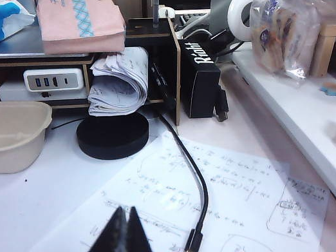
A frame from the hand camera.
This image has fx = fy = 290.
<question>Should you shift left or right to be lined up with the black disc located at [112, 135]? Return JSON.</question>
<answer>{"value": "left"}</answer>
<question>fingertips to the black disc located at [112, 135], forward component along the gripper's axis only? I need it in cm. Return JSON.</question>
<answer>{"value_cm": 24.5}</answer>
